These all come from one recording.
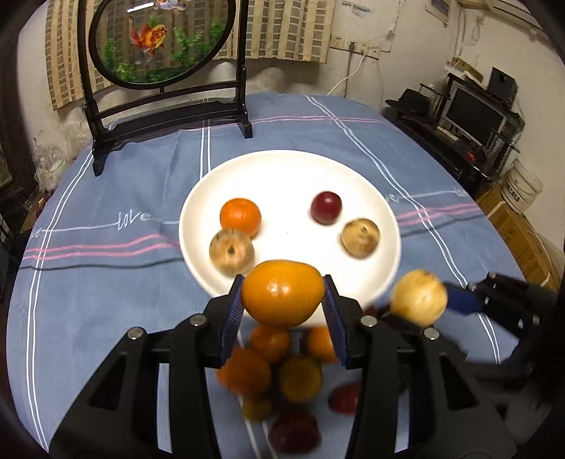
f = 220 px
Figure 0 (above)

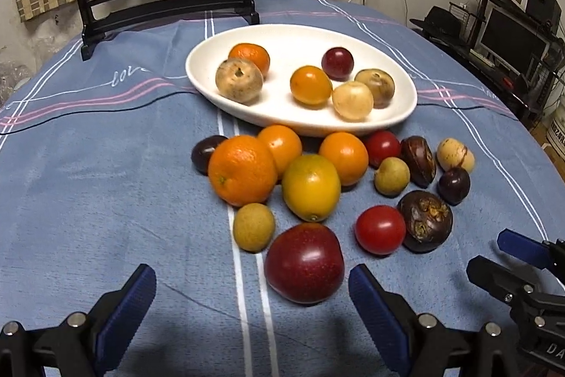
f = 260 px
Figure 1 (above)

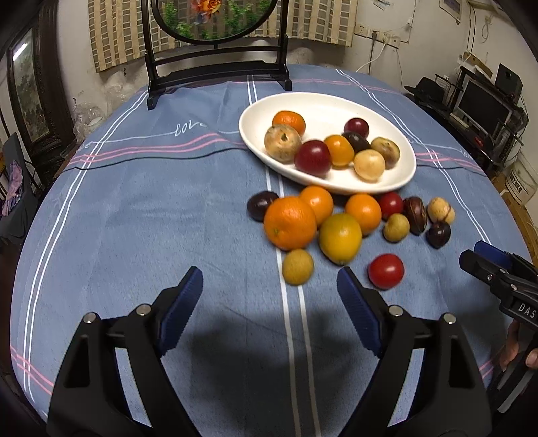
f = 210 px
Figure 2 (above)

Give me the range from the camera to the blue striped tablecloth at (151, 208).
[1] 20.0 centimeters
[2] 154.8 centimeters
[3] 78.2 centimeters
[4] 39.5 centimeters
[1] 20.0 centimeters
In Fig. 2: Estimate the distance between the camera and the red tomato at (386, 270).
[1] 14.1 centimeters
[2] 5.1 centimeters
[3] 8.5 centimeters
[1] 14.1 centimeters
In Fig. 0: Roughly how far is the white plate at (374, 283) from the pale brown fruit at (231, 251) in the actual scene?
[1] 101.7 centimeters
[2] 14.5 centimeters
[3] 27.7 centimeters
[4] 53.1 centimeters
[2] 14.5 centimeters
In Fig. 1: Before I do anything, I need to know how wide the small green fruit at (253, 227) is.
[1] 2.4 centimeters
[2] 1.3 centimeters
[1] 2.4 centimeters
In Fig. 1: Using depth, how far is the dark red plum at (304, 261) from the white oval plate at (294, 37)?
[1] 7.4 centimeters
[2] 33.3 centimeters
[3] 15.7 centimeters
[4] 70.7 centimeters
[2] 33.3 centimeters
